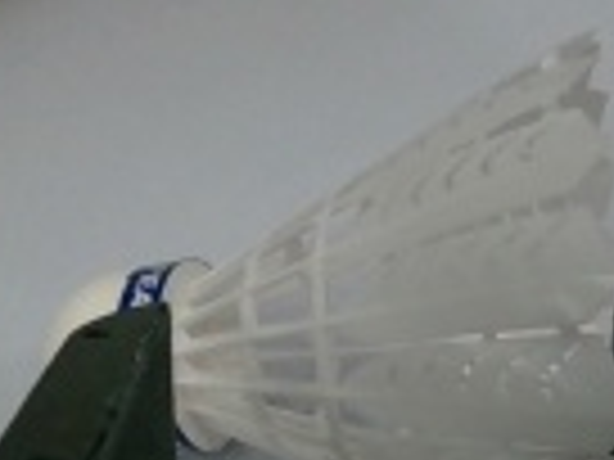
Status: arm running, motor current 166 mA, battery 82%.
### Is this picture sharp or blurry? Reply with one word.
Blurry

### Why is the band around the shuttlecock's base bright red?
It isn't red; the band is blue.

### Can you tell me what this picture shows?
A white plastic shuttlecock with a blue band is seen up close beside a dark gripper finger, against a plain grey background.

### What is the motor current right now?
The motor current is 166 mA.

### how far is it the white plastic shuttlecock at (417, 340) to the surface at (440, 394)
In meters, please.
0.005

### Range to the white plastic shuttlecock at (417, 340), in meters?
0.090

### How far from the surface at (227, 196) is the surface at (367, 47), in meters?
0.046

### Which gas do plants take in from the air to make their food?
Plants take in carbon dioxide to make their food.

